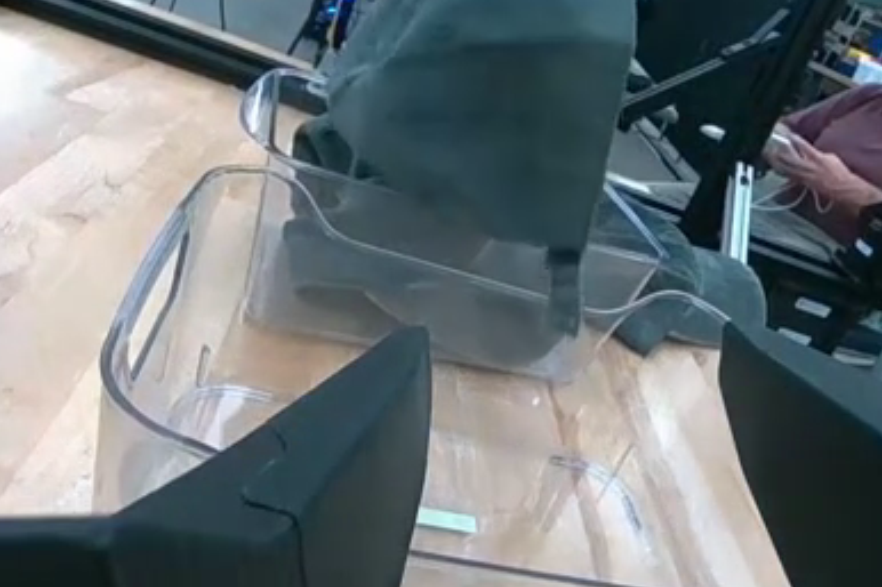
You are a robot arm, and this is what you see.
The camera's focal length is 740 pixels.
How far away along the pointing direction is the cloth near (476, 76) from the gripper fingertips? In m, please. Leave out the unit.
0.224

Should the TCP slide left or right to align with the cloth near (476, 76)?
left

